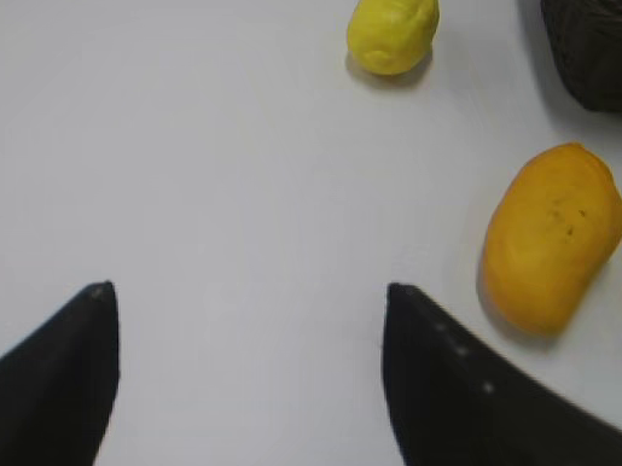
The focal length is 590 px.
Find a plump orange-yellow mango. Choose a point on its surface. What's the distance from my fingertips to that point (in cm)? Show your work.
Where the fingertips would meet: pixel (251, 329), depth ≈ 12.0 cm
Plump orange-yellow mango: pixel (551, 236), depth ≈ 33.4 cm
Ahead = object depth - fingertip depth = 33.4 - 12.0 = 21.4 cm
Right of the fingertips ≈ 17.1 cm
Down from the fingertips ≈ 0.5 cm
Distance = √(ahead² + right² + down²) = √(21.4² + 17.1² + 0.5²) = 27.4 cm
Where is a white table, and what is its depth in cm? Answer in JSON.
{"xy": [178, 138], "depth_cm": 45.2}
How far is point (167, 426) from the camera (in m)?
0.331
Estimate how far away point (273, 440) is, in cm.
32.6
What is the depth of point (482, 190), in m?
0.418
